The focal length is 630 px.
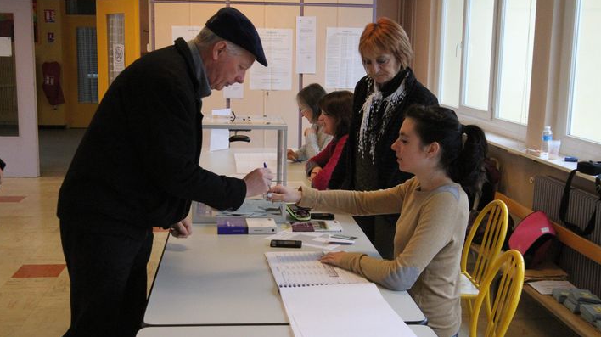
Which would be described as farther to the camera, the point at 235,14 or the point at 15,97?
the point at 15,97

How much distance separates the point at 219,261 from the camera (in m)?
2.03

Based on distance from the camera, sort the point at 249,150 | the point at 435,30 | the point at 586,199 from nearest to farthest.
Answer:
1. the point at 586,199
2. the point at 249,150
3. the point at 435,30

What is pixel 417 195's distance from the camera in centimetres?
204

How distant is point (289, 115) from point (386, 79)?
367 centimetres

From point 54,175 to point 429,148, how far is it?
5.98m

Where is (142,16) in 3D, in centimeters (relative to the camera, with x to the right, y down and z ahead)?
(-171, -164, 679)

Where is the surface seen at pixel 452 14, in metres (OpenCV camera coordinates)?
(1.36, -1.38, 5.65)

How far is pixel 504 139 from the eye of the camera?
4244 millimetres

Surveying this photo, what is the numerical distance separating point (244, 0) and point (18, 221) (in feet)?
9.28

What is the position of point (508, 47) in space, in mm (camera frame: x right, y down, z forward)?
(1489, -867, 4492)

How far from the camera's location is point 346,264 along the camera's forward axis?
6.33 feet

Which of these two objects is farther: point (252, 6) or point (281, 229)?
point (252, 6)

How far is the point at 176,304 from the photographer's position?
5.49 ft

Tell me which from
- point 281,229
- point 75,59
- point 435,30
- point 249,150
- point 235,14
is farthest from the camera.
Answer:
point 75,59

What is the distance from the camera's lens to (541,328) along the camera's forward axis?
3.32 metres

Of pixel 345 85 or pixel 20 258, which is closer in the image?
pixel 20 258

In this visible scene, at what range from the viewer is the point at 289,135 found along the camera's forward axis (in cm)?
628

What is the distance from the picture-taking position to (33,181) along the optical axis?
6.70 m

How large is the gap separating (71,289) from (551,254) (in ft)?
8.50

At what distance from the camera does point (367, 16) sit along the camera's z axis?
20.3 ft

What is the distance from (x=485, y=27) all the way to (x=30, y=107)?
15.5 ft

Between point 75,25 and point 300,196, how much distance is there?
9.78 meters
